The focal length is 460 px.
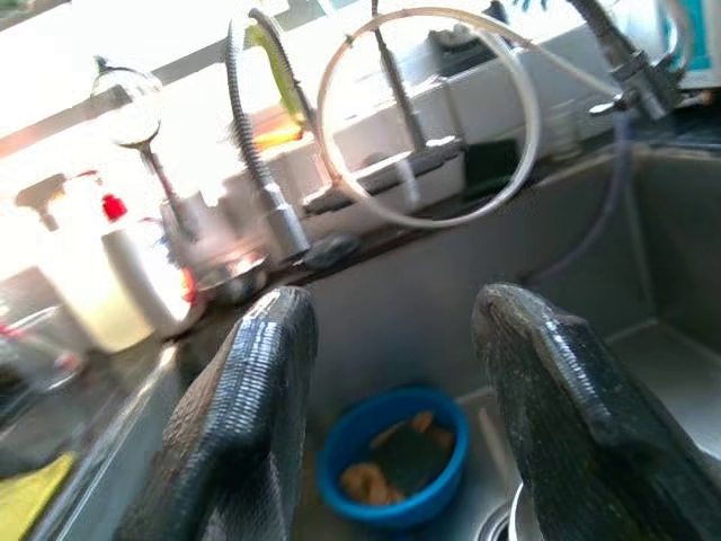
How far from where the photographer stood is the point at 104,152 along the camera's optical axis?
1.647 feet

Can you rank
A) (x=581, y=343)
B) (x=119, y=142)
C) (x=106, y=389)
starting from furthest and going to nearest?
(x=119, y=142), (x=106, y=389), (x=581, y=343)

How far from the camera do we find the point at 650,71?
33.0 cm

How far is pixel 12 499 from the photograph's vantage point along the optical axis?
29.2 cm

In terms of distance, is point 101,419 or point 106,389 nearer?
point 101,419

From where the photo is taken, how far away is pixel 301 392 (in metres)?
0.083

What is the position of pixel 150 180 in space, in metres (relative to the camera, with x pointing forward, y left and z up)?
(0.501, 0.242, 0.099)

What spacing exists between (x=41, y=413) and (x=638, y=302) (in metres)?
0.668

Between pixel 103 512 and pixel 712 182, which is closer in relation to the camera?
pixel 103 512

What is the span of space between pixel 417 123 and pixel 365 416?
0.336 metres

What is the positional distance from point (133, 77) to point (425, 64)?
1.071 ft

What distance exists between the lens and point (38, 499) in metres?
0.283

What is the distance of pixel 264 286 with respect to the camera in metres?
0.511

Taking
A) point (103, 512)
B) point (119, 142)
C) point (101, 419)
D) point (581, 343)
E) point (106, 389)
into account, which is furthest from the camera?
point (119, 142)

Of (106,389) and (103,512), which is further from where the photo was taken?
(106,389)

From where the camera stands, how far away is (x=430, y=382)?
548mm

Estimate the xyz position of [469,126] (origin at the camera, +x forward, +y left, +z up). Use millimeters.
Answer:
(525, -123, 167)

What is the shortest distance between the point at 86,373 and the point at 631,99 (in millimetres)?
595

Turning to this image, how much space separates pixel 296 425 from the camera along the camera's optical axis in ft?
0.252

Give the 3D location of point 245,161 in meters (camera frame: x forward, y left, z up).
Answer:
(0.300, 0.081, 0.072)

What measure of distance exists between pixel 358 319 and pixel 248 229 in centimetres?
17.1

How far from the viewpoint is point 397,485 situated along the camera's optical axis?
1.491ft
